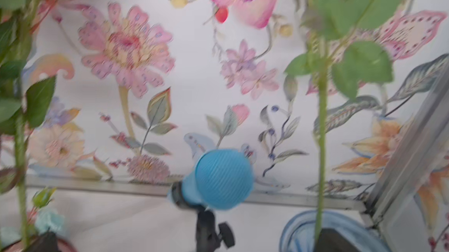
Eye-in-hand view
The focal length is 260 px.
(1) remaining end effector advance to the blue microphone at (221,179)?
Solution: roughly 0.094 m
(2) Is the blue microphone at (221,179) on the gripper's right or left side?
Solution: right
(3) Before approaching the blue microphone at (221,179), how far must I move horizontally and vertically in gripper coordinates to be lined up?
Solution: right 0.026 m, down 0.053 m
